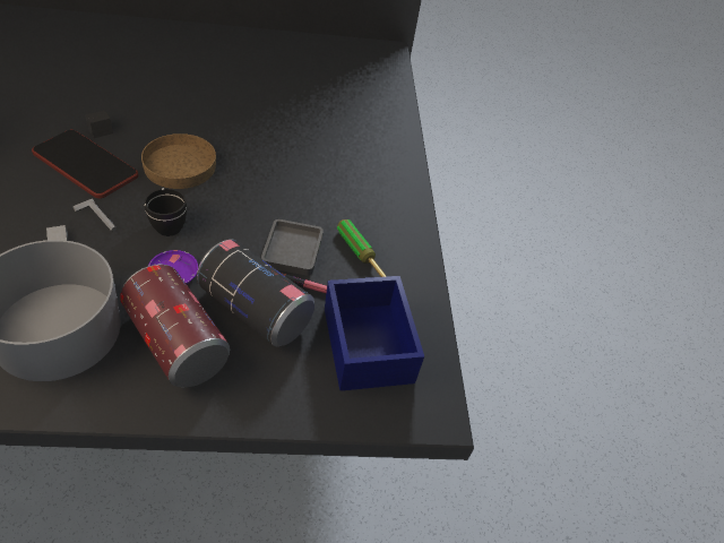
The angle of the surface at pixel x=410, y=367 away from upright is 0 deg.
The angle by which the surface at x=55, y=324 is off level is 0 deg.
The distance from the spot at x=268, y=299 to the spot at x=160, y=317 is 10.8 cm.
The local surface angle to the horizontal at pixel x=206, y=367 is 90 deg.
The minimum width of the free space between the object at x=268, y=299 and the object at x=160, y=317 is 1.4 cm.
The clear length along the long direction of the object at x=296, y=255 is 6.8 cm.
